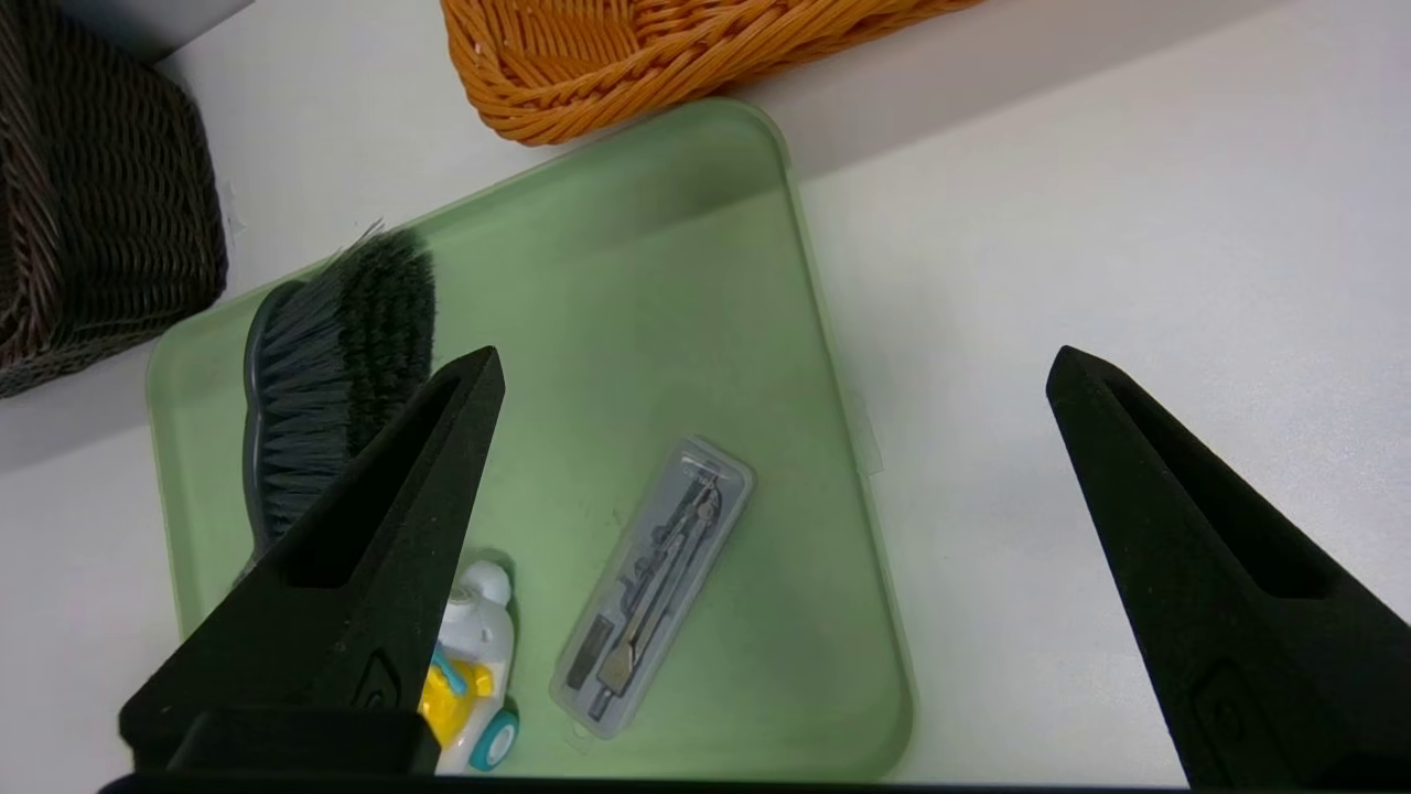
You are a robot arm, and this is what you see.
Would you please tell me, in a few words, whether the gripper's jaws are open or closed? Wide open
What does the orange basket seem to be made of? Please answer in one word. Wicker
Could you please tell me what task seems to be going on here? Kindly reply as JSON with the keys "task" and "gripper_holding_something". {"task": "picking up or sorting objects in a green tray", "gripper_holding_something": false}
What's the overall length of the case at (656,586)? Based on the photo, the length of the case at (656,586) is estimated at 126 mm.
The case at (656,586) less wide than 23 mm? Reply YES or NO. NO
